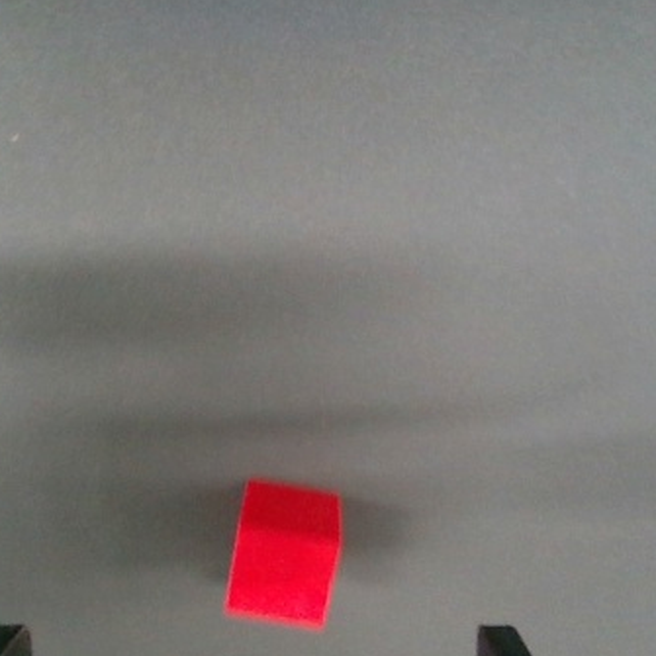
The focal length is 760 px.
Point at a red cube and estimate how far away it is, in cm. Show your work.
Location: (284, 553)
Opposite edges: (273, 624), (298, 487)
Span in the image = √((298 - 273)² + (624 - 487)²) = 139 px
Real span ≈ 4.9 cm
Distance from the camera = focal length · real span / span in the image = 760 · 4.9 / 139 = 26.8 cm
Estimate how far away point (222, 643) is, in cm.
30.4
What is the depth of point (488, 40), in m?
0.231
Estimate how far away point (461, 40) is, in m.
0.231
